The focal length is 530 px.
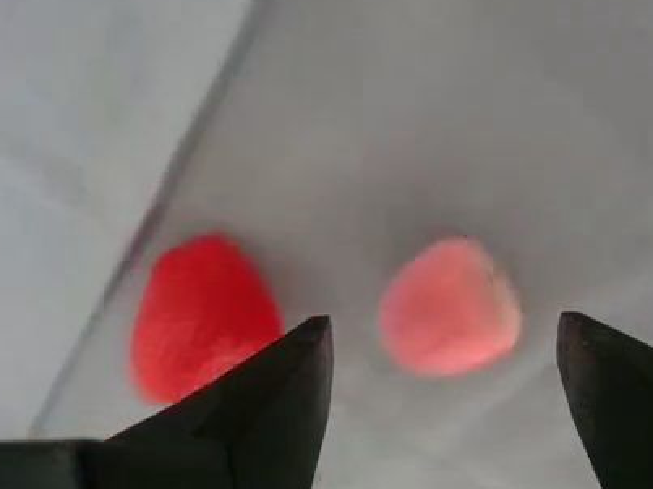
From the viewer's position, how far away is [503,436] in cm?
15.5

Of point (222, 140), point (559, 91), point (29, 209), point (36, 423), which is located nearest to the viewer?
point (559, 91)

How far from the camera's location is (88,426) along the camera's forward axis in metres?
0.199

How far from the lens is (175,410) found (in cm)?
6.9

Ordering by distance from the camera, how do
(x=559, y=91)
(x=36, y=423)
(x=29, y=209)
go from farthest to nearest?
(x=36, y=423), (x=29, y=209), (x=559, y=91)

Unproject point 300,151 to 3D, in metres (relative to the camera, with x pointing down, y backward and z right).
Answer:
(-0.022, -0.129, -0.006)

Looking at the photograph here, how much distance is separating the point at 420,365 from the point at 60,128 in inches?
4.27

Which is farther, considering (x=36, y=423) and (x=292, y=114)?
(x=36, y=423)

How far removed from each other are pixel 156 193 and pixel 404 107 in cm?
7.0

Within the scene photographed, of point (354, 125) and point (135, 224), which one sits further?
point (135, 224)

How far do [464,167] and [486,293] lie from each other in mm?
30

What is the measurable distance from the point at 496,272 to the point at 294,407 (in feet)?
0.233

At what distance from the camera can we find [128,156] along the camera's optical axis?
0.141 m

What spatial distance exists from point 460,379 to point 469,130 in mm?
74

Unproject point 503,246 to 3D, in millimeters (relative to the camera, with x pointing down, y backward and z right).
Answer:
(1, -126, 44)

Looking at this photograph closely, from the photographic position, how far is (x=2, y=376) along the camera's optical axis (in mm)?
197

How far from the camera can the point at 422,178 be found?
0.406 feet

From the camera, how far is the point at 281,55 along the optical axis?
119 millimetres

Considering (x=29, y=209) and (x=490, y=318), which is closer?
(x=490, y=318)

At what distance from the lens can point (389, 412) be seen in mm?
161

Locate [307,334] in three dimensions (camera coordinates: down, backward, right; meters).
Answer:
(0.016, -0.096, -0.003)

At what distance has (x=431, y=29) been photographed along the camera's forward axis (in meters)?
0.108
